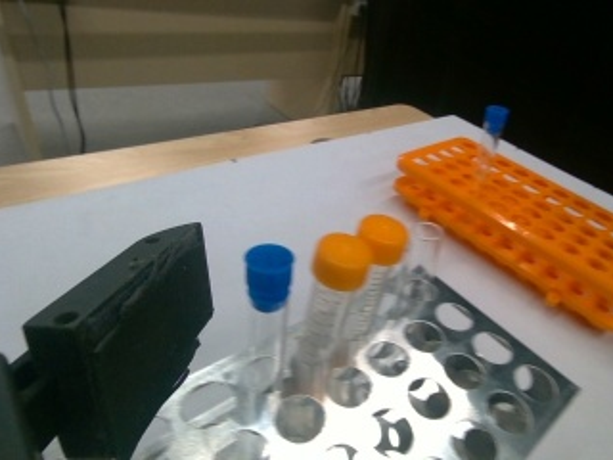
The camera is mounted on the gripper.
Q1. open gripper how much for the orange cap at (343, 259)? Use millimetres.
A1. 19 millimetres

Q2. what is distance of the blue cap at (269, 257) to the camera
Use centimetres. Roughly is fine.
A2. 14 centimetres

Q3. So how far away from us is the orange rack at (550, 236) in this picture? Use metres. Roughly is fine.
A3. 0.35 metres

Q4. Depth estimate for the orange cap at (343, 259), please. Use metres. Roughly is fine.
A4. 0.14 metres

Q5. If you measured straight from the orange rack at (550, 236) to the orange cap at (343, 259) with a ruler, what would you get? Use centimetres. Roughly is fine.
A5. 26 centimetres

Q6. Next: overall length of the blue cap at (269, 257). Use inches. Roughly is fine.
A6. 1 inch

